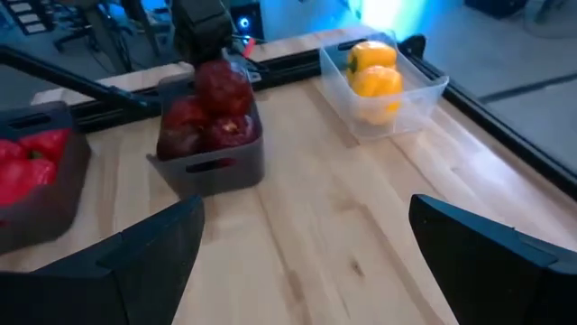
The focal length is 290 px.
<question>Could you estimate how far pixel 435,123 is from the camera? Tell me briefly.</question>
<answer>That's 0.457 m.</answer>
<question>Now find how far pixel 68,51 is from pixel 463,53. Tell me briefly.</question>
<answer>I'd say 3.259 m.</answer>
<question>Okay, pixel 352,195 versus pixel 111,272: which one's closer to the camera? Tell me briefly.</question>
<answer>I'd say pixel 111,272.</answer>
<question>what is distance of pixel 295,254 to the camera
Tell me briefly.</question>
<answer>0.326 m.</answer>
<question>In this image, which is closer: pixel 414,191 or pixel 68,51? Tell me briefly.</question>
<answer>Pixel 414,191 is closer.</answer>
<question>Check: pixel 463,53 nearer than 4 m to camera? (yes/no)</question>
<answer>Yes</answer>
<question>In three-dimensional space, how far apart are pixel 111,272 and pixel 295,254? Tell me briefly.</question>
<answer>That's roughly 0.282 m.</answer>
